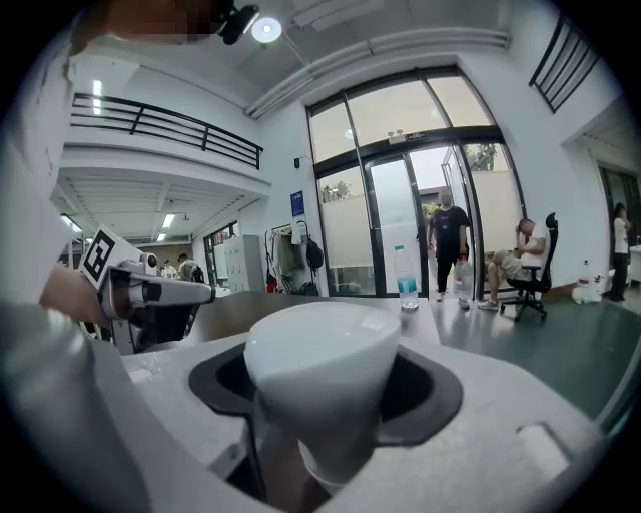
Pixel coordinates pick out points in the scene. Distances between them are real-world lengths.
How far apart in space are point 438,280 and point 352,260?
4.829 feet

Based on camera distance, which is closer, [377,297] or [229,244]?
[377,297]

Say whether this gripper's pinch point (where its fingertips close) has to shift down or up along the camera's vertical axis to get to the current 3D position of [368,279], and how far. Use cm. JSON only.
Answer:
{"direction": "down", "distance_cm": 31.3}

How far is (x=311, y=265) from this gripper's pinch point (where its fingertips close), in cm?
219.5

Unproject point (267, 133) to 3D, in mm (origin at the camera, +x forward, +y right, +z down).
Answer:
(2902, -1294, -2964)

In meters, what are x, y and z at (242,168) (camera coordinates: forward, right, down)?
(2.330, -1.437, -1.617)

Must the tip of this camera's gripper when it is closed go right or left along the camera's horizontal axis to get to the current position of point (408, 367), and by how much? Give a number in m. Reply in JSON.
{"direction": "right", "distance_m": 0.055}

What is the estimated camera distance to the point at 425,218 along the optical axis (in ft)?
6.656

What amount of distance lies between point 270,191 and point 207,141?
1568mm

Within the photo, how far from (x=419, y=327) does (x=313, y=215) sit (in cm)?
248.4

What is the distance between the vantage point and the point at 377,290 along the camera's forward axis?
246.0 centimetres

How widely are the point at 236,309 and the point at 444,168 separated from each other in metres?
3.334

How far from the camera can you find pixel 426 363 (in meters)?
0.063

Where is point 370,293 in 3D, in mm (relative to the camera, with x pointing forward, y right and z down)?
(2572, 845, 620)

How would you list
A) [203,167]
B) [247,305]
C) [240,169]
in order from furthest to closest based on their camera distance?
[240,169] → [203,167] → [247,305]

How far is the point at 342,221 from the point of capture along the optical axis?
2655mm

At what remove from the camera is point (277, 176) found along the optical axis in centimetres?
285.8

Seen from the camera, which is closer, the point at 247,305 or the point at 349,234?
the point at 247,305

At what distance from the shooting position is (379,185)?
89.36 inches

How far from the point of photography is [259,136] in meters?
3.028

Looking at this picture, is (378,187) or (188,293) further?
(378,187)

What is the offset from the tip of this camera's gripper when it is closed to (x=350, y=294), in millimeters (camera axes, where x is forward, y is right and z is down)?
(2661, 527, 623)

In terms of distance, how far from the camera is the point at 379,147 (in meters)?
2.093

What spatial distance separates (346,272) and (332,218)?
1012 mm

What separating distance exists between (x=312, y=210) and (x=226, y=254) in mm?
2326

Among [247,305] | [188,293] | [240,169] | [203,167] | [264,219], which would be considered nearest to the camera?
[188,293]

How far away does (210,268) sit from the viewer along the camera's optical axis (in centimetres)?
525.9
